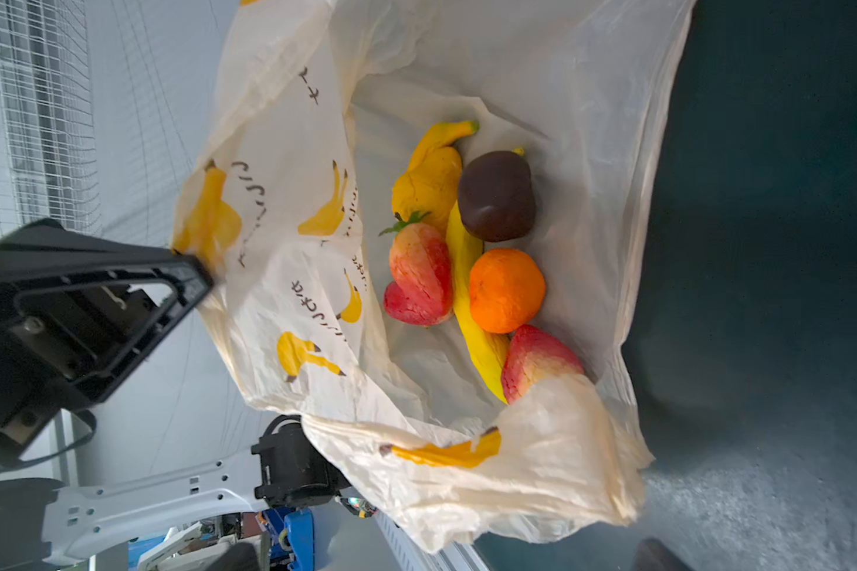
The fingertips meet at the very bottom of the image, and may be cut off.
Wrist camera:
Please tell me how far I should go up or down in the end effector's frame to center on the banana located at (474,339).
1.9 in down.
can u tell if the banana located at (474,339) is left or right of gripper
Right.
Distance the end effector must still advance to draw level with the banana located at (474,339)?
Roughly 8.1 in.
